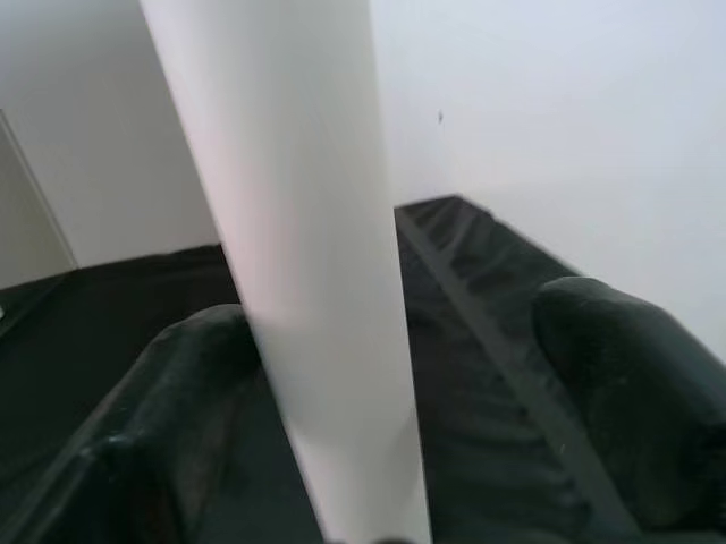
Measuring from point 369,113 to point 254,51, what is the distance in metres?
0.02

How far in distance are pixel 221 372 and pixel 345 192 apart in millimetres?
35

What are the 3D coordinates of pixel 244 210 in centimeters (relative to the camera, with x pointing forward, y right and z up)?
(7.6, -2.0, 0.9)

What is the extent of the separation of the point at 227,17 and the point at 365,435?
0.251 feet

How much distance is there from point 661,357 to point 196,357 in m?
0.07

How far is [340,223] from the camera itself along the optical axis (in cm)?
7.6

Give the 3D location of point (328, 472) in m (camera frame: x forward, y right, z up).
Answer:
(0.101, -0.008, -0.046)

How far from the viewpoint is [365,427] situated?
3.59 inches

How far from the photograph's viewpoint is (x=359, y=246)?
80 millimetres

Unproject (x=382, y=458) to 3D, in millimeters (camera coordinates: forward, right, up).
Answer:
(96, 4, -41)

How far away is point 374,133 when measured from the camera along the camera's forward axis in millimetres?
76

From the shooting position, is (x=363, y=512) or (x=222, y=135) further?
(x=363, y=512)

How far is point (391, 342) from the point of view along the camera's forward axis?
0.09 metres

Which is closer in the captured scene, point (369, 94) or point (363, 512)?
point (369, 94)

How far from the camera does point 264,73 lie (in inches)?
2.53

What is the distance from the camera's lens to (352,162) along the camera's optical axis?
74mm

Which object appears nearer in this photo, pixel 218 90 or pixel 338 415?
pixel 218 90

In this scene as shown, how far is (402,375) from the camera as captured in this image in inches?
3.82

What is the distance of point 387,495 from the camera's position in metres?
0.10

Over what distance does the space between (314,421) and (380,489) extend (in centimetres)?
2.2

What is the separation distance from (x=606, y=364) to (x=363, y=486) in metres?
0.06
